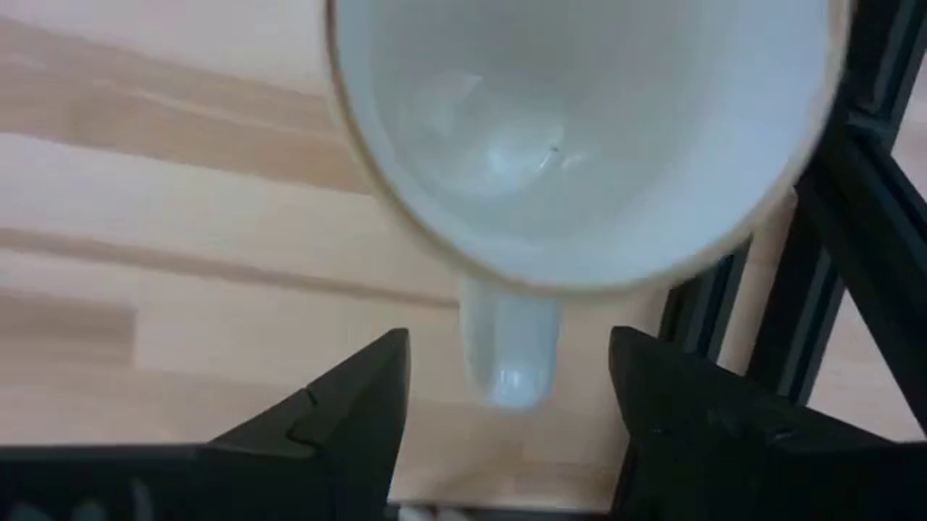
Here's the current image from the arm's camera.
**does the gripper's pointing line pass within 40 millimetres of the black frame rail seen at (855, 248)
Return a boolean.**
false

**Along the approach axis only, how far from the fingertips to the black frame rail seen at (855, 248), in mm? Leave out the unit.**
38

